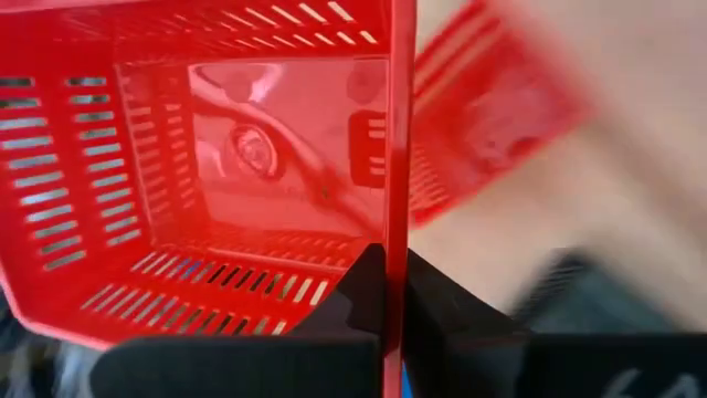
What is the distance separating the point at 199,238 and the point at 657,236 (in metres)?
0.296

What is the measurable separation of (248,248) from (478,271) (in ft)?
0.670

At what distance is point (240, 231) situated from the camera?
0.216m

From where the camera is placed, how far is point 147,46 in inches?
7.30

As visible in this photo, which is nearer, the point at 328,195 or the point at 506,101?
the point at 328,195

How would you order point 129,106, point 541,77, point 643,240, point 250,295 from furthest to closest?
point 541,77
point 643,240
point 129,106
point 250,295

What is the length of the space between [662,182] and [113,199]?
340 millimetres

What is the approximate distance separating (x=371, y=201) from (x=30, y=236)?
166 mm

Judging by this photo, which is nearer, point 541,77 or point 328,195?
point 328,195

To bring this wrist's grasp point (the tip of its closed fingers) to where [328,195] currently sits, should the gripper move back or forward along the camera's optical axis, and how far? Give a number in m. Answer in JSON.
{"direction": "forward", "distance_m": 0.086}

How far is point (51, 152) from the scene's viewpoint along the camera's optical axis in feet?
0.580

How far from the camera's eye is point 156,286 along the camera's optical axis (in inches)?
7.42

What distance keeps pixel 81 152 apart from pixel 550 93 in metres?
0.309

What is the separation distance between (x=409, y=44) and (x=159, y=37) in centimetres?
15.7

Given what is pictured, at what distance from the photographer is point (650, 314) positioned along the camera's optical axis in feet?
0.779

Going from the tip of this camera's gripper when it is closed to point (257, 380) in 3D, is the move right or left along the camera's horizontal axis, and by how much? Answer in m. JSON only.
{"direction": "left", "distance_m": 0.020}

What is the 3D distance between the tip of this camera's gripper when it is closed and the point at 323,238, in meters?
0.097

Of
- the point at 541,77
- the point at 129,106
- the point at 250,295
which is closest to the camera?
the point at 250,295

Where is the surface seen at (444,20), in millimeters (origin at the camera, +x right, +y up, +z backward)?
(80, 166, -324)

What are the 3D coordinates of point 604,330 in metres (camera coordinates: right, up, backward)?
(0.179, -0.092, -0.255)

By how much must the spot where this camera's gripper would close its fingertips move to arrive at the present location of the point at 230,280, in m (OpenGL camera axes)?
(-0.078, -0.023, -0.082)

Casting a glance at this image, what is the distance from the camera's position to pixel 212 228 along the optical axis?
220mm

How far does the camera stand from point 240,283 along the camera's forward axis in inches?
7.39

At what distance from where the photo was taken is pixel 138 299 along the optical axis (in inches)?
7.12

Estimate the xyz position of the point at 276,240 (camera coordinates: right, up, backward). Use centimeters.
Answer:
(-4.7, -2.2, -21.0)

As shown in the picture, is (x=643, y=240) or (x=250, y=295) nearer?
(x=250, y=295)

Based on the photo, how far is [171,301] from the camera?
17.8 cm
